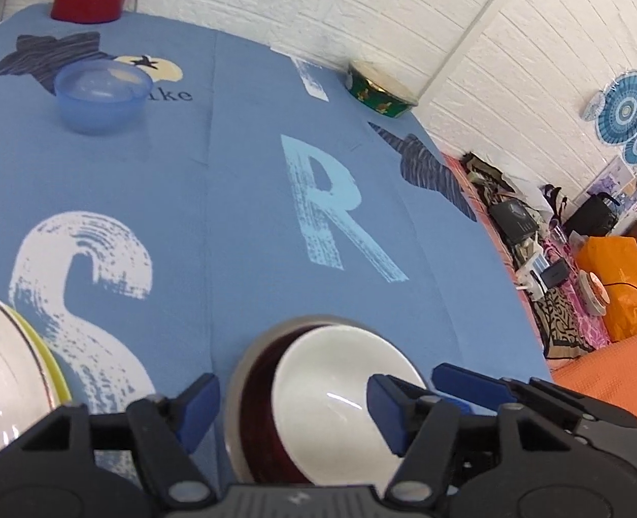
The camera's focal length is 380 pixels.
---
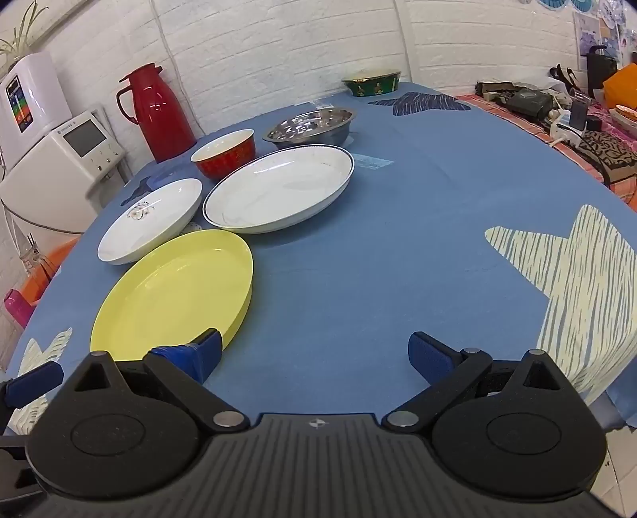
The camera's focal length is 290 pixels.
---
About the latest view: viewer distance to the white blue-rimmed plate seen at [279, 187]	14 inches
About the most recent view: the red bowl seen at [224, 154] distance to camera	15 inches
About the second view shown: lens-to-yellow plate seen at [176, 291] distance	10 inches
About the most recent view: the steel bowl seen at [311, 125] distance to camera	18 inches
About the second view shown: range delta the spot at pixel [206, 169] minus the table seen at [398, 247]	7 inches
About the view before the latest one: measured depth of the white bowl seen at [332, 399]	9 inches
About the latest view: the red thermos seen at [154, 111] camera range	26 inches
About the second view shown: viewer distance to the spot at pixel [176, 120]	27 inches
